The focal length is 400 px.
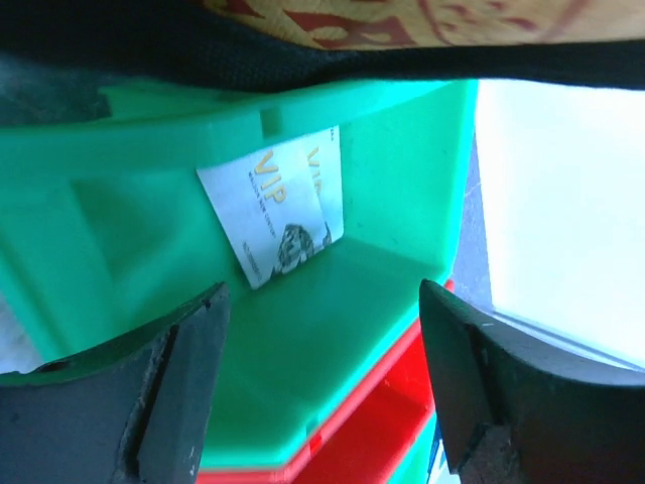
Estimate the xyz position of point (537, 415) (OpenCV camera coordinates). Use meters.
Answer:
(0.035, 0.029, 0.066)

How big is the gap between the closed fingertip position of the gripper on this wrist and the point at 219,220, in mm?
65

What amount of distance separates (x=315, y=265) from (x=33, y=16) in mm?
163

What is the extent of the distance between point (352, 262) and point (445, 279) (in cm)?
5.4

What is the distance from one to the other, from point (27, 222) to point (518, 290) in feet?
2.375

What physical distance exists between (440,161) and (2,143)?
0.164 metres

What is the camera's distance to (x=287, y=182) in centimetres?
20.0

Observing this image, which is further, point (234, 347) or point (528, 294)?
point (528, 294)

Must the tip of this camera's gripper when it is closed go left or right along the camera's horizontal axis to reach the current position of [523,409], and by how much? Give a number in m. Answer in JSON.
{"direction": "right", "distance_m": 0.037}

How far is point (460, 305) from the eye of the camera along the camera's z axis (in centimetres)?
11.8

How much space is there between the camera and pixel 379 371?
0.594 ft

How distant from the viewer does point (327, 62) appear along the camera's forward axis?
103 mm

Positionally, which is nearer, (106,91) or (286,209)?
(106,91)

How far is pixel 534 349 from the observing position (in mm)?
84

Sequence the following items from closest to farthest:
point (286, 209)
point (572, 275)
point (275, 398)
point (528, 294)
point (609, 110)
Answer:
point (275, 398), point (286, 209), point (609, 110), point (572, 275), point (528, 294)

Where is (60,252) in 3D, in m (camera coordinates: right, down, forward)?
(-0.066, 0.002, 0.097)

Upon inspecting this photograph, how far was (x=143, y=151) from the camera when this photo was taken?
8.2cm

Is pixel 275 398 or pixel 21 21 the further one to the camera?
pixel 275 398

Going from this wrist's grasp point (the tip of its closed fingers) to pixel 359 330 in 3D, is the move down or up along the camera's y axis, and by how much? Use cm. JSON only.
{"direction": "down", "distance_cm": 2.1}

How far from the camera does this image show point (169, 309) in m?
0.173

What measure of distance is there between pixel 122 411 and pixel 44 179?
5.2cm

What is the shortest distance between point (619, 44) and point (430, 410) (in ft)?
0.873

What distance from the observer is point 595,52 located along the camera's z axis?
0.221ft

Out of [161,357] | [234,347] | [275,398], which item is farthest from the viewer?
[234,347]

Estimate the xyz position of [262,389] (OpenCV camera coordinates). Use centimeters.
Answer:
(-2.6, 5.9, 15.7)

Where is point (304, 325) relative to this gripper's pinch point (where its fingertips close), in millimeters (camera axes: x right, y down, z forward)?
(-9, 19, 39)

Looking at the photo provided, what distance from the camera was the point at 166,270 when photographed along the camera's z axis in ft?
0.549
